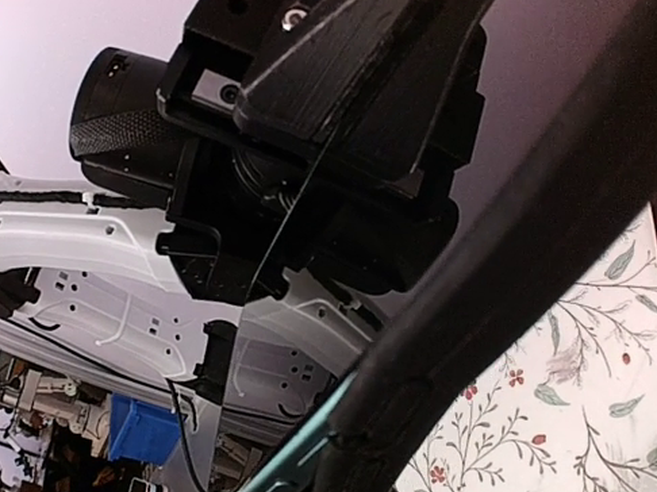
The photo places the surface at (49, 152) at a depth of 55.1 cm.
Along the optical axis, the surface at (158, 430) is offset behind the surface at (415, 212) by 63.2 cm.
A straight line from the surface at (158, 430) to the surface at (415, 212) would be 79.4 cm long.
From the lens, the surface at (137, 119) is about 17.2 cm away.
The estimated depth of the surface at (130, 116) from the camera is 17.1 cm.
